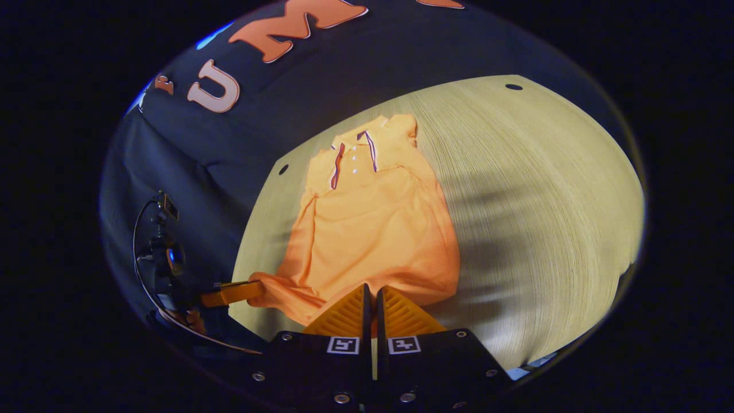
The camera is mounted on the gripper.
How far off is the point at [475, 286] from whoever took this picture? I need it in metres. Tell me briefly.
Depth: 0.151 m.
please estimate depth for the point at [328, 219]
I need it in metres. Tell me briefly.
About 0.314 m.
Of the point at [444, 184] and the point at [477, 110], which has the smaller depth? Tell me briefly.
the point at [444, 184]
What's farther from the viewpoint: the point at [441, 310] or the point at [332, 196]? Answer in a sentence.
That's the point at [332, 196].
